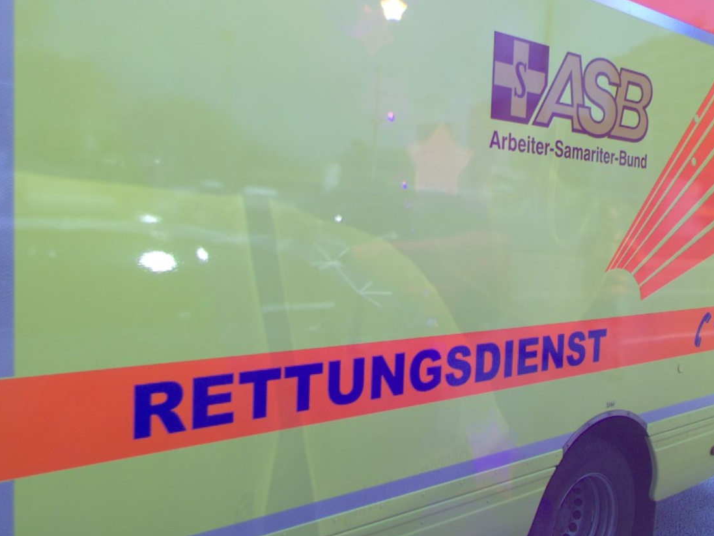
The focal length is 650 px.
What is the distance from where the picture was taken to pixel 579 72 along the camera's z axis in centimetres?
225

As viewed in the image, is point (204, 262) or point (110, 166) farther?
point (204, 262)

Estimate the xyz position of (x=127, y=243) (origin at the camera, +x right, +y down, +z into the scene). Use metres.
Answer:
(-0.46, -0.05, 1.36)

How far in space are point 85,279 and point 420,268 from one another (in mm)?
927

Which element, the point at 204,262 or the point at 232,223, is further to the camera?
the point at 204,262

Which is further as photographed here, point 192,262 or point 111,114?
point 192,262

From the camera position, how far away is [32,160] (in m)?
1.37

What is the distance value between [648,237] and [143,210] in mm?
2040

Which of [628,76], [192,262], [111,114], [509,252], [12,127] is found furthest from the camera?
[628,76]

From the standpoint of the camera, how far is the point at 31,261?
1378 mm

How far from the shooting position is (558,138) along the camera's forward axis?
86.9 inches

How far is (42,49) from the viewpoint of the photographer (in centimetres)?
137

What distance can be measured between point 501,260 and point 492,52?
2.20 ft

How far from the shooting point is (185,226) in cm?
158

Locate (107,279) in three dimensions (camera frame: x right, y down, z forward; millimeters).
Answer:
(-515, 21, 1399)

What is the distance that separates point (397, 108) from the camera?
162 centimetres

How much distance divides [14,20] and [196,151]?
39cm

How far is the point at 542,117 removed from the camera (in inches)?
85.8

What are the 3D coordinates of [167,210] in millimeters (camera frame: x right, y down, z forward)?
(-386, -114, 1372)

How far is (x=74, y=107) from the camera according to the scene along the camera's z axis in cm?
138

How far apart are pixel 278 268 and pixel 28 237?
0.57 m

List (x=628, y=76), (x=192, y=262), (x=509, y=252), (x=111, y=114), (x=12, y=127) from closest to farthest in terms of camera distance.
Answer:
(x=12, y=127) < (x=111, y=114) < (x=192, y=262) < (x=509, y=252) < (x=628, y=76)

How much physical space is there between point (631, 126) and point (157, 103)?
5.73ft
